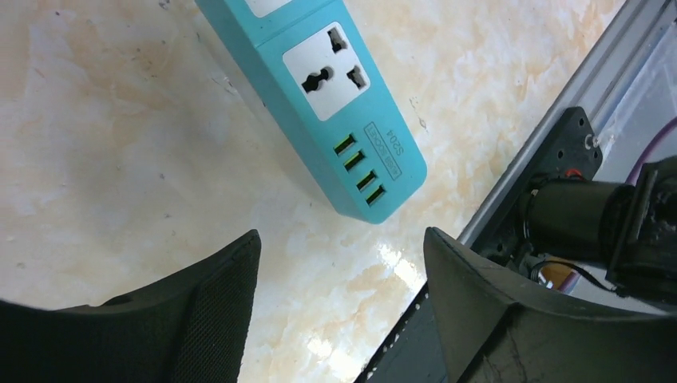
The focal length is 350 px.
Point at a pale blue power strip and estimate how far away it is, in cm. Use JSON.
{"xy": [297, 48], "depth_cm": 14.8}
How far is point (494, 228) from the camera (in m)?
0.261
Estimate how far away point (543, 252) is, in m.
0.267
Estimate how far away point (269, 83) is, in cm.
15.3
